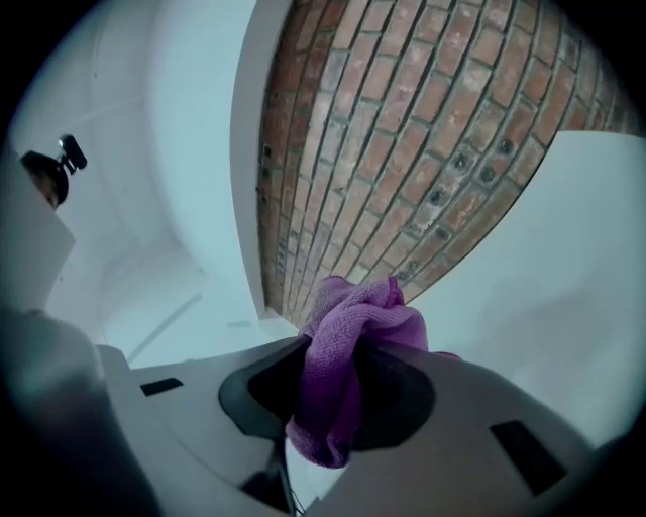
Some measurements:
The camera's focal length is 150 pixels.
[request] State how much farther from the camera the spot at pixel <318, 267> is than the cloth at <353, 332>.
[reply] The spot at pixel <318, 267> sits deeper in the scene than the cloth at <353, 332>, by 558 mm.
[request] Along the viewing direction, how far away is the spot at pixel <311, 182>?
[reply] From the viewpoint of this photo, the spot at pixel <311, 182> is 431 mm away.
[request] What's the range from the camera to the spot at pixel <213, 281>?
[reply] In camera coordinates, the spot at pixel <213, 281> has a depth of 1441 mm.
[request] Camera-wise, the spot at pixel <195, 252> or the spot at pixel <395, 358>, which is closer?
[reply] From the camera's viewpoint, the closer of the spot at pixel <195, 252> and the spot at pixel <395, 358> is the spot at pixel <395, 358>.
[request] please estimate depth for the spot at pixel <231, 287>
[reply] Measured from the camera, the spot at pixel <231, 287> is 1102 mm away.
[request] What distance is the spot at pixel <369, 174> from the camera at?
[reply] The distance from the camera to the spot at pixel <369, 174> is 337 mm.
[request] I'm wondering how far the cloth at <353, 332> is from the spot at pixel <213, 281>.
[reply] The Euclidean distance from the spot at pixel <213, 281> to the cloth at <353, 332> measures 1856 mm.
